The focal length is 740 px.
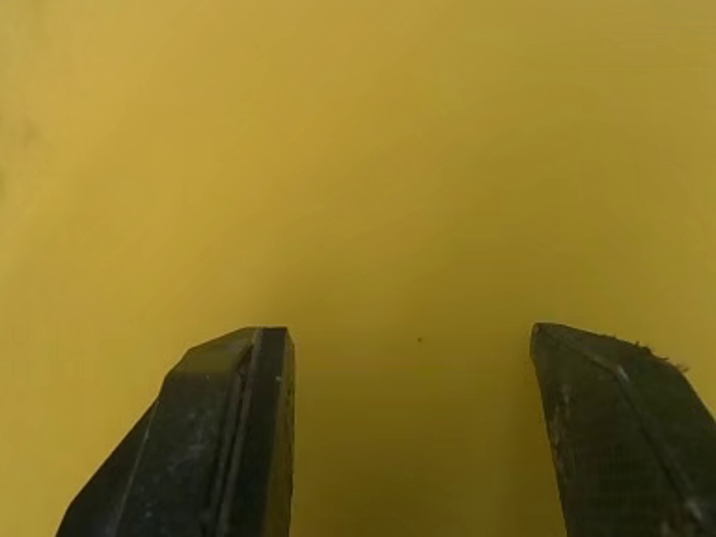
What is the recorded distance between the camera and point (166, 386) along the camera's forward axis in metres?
0.073

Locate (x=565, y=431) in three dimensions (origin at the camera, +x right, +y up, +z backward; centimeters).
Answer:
(2.4, -1.9, -8.5)

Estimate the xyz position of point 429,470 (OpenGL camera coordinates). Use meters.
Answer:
(0.009, -0.026, -0.093)

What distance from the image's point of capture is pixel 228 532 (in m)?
0.059

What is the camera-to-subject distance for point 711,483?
0.062 m

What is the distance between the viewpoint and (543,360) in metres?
0.095

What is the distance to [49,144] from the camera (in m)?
0.130

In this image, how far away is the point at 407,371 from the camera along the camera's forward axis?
101mm

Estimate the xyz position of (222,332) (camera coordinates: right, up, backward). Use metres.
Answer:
(-0.020, -0.010, -0.109)

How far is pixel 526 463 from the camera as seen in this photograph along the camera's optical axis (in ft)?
0.305

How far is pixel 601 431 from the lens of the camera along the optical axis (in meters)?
0.077

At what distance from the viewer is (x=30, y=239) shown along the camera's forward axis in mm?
124
